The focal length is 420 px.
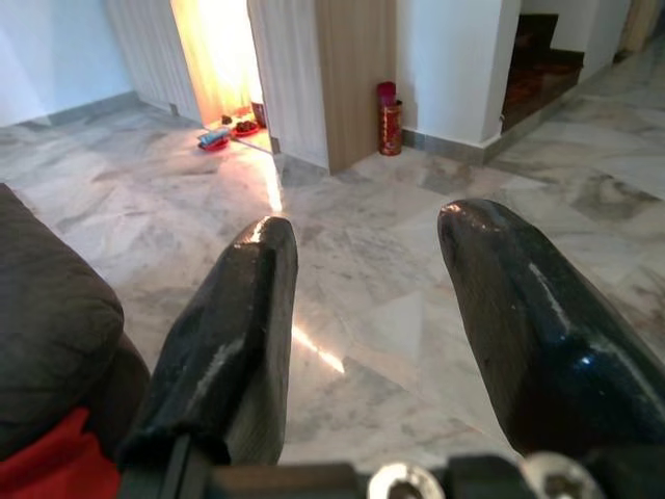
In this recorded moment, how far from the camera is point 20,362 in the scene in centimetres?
38.5

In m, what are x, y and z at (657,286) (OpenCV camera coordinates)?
(0.904, 0.111, 1.157)

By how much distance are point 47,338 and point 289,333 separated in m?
0.427

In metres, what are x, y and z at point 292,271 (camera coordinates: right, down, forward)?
(-0.008, 0.005, 0.087)

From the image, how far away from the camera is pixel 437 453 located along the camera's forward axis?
83.3 centimetres

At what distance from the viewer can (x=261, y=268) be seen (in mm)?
68

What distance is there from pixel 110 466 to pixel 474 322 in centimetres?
54.0

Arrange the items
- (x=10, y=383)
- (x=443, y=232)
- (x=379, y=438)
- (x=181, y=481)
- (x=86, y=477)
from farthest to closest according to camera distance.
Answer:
(x=379, y=438)
(x=86, y=477)
(x=10, y=383)
(x=443, y=232)
(x=181, y=481)

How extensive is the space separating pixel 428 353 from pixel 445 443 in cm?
22.4

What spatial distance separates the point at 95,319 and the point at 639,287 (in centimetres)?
132.0

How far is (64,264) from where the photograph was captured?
1.666 ft

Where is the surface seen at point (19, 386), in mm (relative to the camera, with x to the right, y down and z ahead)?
(-285, 127, 381)

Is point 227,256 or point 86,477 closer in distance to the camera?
point 227,256

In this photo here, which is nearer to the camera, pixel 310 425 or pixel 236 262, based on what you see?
pixel 236 262

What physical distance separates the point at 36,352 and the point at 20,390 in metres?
0.034

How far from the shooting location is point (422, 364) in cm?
100.5

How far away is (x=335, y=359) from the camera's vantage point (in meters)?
1.035

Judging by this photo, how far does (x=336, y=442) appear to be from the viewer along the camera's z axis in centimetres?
86.8

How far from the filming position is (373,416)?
0.907 m

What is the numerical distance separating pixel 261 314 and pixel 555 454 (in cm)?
5.3

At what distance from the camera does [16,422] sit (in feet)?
1.247

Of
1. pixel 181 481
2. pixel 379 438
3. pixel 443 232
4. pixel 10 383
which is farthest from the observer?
pixel 379 438

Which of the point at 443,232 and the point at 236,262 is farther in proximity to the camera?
the point at 443,232
